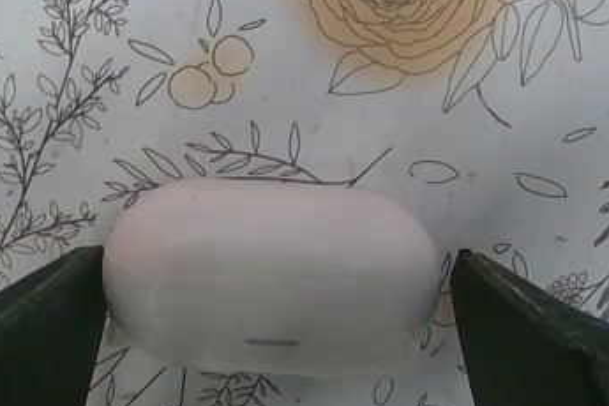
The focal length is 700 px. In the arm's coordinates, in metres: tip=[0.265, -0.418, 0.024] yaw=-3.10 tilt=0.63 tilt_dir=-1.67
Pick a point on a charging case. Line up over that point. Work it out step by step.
Charging case: at (274, 278)
Spot straight below the gripper: (279, 266)
Error right in the image: about -0.003 m
Error up in the image: about 0.005 m
Image right, in the arm's axes = (cos(yaw), sin(yaw)) = (cos(-3.10), sin(-3.10)) = (-0.999, -0.042)
Image up, in the arm's axes = (-sin(yaw), cos(yaw)) = (0.042, -0.999)
Move = error right * image right + error up * image up = -0.003 * (-0.999, -0.042) + 0.005 * (0.042, -0.999) = (0.003, -0.005) m
Goal = tip + move = (0.265, -0.418) + (0.003, -0.005) = (0.268, -0.423) m
Distance to move = sqrt(0.003^2 + (-0.005)^2) = 0.006 m
Lined up already (within 0.02 m)? 0.006 < 0.02, so yes
